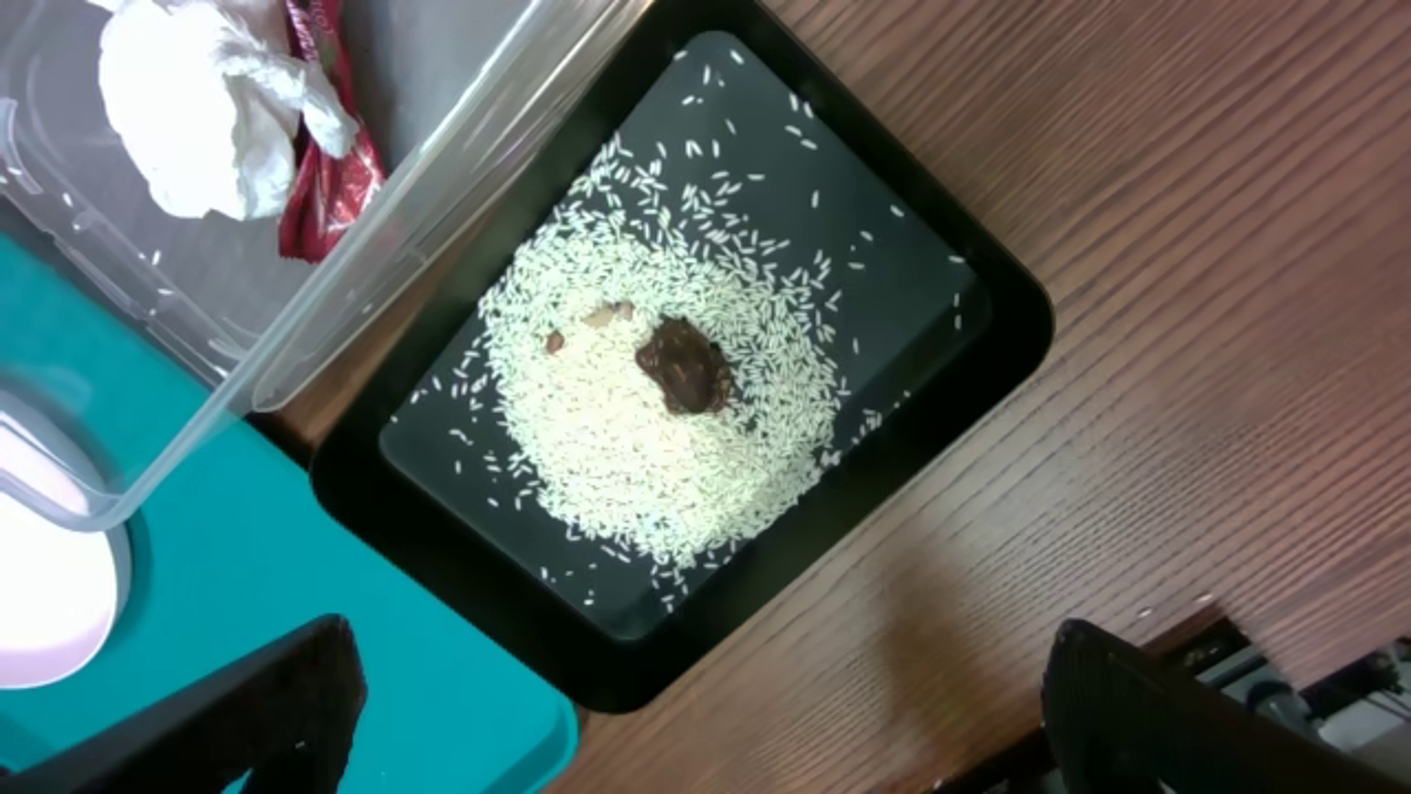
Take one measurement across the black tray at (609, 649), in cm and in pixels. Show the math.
Physical size ≈ 27.8 cm
Edge pixels: (445, 598), (890, 139)
Size in the image = √((890 − 445)² + (598 − 139)²) = 639 px
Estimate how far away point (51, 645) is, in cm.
39.7
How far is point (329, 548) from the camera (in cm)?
36.7
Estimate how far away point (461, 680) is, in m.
0.39
